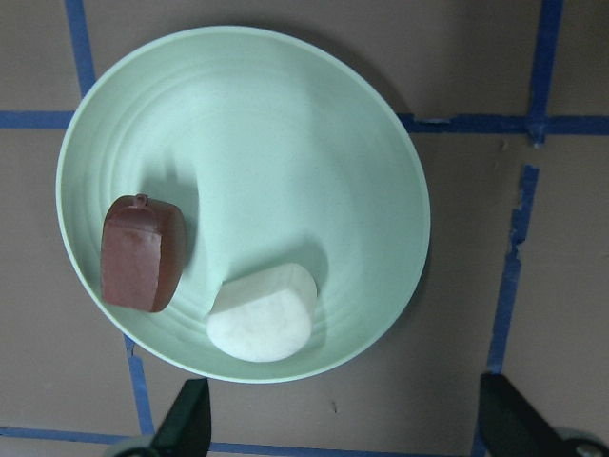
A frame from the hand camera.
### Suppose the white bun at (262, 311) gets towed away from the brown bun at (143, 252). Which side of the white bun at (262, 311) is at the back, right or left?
Left.

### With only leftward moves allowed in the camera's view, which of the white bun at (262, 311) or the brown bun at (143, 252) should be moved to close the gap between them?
The white bun.

